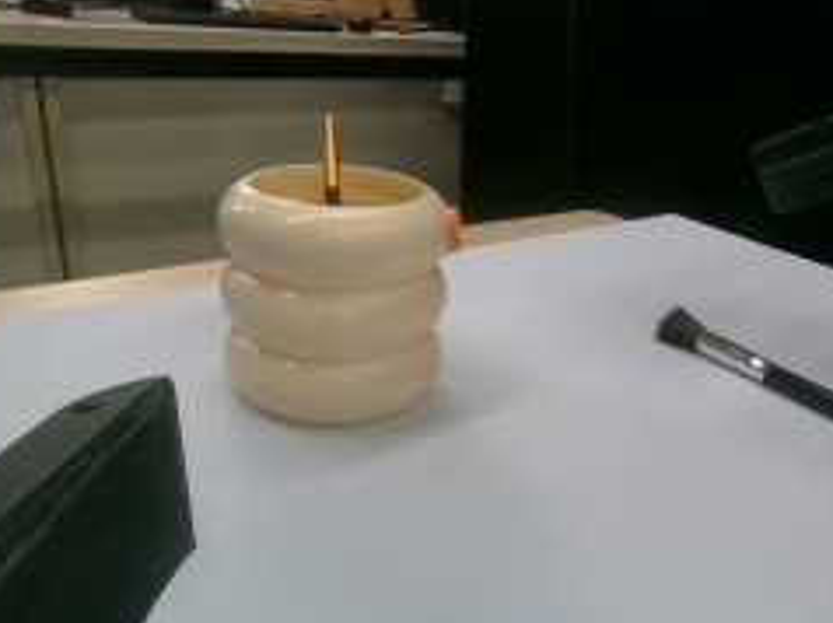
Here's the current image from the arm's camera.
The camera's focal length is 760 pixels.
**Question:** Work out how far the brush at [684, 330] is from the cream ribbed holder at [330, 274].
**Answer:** ~0.235 m

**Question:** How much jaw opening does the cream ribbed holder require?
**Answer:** 0.097 m

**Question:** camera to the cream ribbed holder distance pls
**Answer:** Maybe 0.305 m.

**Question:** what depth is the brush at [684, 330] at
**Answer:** Close to 0.451 m.

